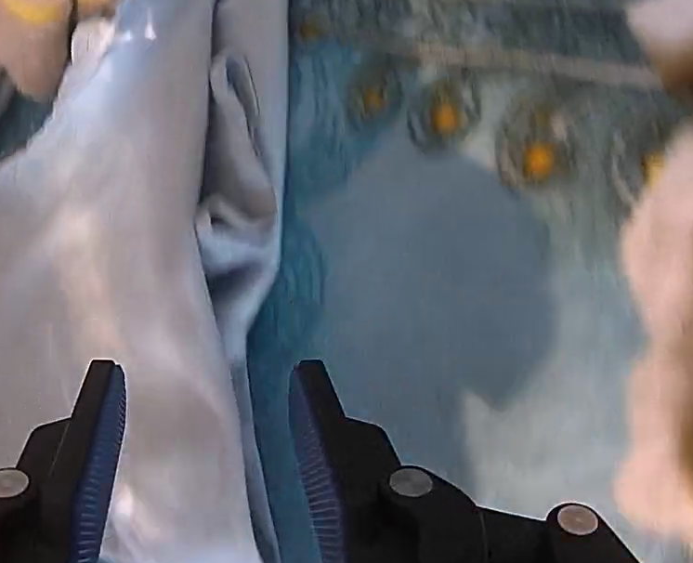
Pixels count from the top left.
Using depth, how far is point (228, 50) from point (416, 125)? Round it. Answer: about 8 cm
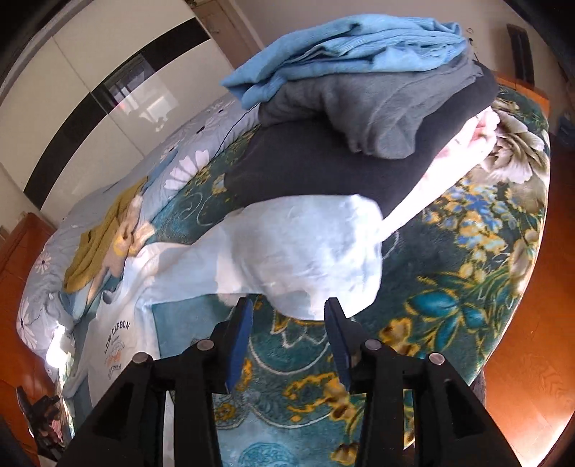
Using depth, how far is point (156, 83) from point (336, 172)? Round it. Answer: about 190 cm
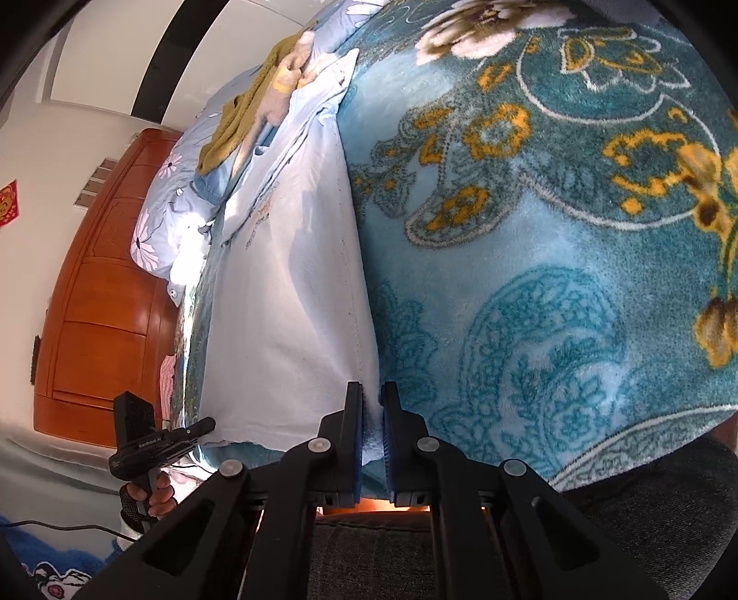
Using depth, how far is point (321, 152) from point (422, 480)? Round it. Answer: about 26 cm
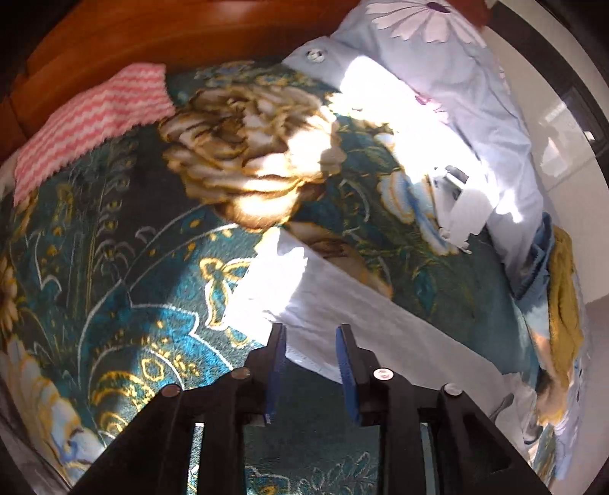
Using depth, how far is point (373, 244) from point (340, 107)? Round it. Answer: about 22 cm
